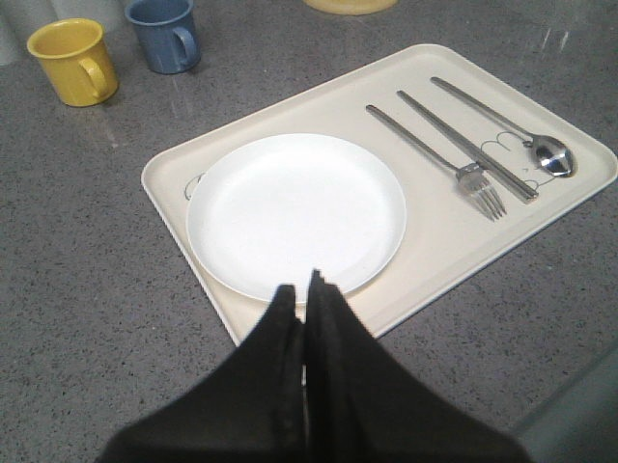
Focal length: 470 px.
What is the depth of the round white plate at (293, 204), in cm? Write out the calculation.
Real span ~ 18.1 cm
Edge pixels: (188, 211), (404, 223)
Span in the image = sqrt((404 - 188)**2 + (223 - 211)**2) = 216 px
Distance from the camera = focal length * real span / span in the image = 470 * 18.1 / 216 = 39.4 cm
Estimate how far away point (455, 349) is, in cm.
33.4
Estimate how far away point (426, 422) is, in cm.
6.4
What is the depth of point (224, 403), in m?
0.067
